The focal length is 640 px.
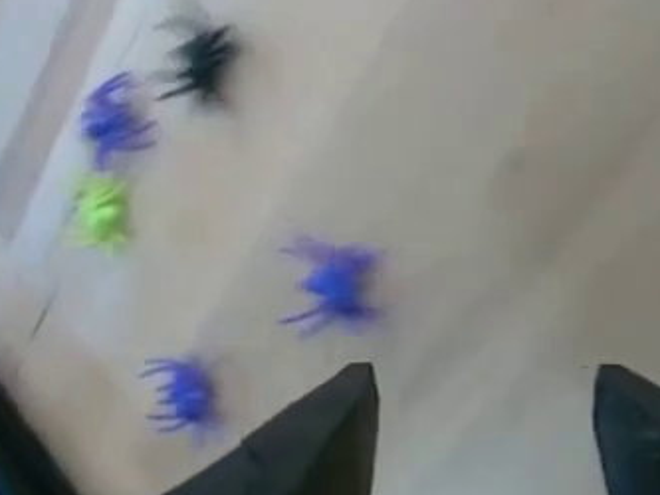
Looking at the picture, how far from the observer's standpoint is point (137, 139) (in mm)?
218

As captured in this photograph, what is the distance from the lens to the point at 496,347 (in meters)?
0.151

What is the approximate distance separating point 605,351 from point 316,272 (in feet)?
0.266

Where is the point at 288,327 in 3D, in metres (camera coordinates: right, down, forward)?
(-0.011, 0.023, 0.189)

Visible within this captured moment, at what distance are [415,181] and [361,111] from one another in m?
0.024

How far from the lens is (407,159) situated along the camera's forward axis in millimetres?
162

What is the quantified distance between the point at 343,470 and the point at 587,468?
0.286ft

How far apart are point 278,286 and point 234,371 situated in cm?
3.3

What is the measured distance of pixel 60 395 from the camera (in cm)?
25.6

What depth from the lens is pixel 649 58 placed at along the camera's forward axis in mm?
126

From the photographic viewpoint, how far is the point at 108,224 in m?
0.230

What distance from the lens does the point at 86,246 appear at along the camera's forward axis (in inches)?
9.37

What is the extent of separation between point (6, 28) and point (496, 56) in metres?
0.188

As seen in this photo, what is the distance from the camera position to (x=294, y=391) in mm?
189

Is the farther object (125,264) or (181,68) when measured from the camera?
(125,264)

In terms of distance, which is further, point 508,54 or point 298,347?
point 298,347

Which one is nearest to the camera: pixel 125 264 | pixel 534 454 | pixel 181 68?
pixel 534 454

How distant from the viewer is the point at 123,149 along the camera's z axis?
8.76 inches

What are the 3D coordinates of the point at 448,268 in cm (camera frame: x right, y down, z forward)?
(3.0, 0.5, 15.7)

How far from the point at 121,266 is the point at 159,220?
2.5 cm

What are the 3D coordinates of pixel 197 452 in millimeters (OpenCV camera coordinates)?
(-43, 67, 216)

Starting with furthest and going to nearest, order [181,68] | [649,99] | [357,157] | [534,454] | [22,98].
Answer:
1. [22,98]
2. [181,68]
3. [357,157]
4. [534,454]
5. [649,99]
